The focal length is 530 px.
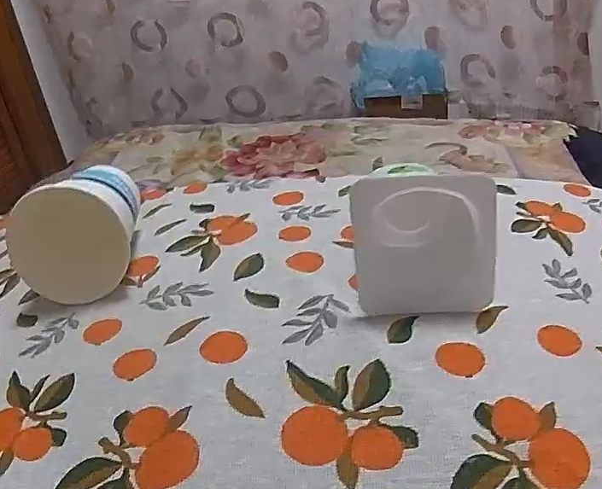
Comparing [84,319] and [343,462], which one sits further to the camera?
[84,319]

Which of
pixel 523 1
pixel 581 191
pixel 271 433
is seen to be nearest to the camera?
pixel 271 433

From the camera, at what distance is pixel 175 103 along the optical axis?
2199mm

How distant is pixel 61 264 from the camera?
266 mm

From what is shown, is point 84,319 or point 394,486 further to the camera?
point 84,319

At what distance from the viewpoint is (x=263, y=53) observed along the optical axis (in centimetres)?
206.0

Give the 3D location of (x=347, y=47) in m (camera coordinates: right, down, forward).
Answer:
(0.208, -0.799, 2.013)

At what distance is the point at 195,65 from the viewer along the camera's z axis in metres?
2.111

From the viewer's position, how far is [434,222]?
0.220 metres

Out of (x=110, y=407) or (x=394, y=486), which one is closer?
(x=394, y=486)

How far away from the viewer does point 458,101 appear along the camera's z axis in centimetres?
201.3

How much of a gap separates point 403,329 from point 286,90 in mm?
2022

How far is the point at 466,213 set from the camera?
0.217m

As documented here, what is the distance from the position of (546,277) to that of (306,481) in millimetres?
167

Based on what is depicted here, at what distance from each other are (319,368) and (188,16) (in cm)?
210.8

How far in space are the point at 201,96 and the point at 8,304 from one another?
6.619 ft

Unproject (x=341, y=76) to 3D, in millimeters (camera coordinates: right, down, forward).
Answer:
(184, -690, 2073)

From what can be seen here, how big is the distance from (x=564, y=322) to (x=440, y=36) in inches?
77.17

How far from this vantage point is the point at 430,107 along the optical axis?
1867mm

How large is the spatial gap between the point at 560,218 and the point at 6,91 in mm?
1423

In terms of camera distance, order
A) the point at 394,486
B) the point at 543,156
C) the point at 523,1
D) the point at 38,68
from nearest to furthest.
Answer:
the point at 394,486, the point at 543,156, the point at 523,1, the point at 38,68

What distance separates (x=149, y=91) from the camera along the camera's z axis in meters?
2.188

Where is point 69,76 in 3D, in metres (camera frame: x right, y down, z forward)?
(-0.993, -0.823, 2.168)
